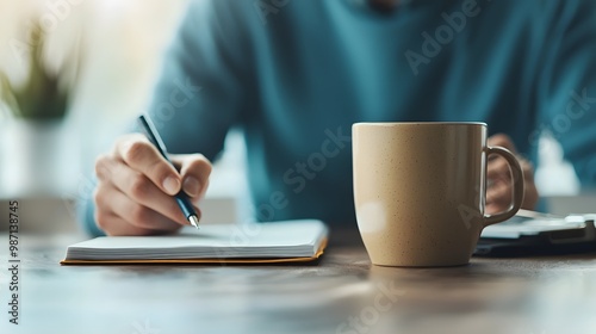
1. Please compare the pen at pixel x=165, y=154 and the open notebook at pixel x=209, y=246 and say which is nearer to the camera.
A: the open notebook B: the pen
A
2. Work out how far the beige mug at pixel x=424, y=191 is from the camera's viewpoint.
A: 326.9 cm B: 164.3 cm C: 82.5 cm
C
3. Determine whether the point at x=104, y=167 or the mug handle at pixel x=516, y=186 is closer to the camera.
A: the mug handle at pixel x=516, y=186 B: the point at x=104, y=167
A
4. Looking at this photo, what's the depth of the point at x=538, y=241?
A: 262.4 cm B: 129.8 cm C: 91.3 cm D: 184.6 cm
C
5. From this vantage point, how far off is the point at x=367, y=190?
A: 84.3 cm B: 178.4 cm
A
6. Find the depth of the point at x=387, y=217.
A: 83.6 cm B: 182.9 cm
A
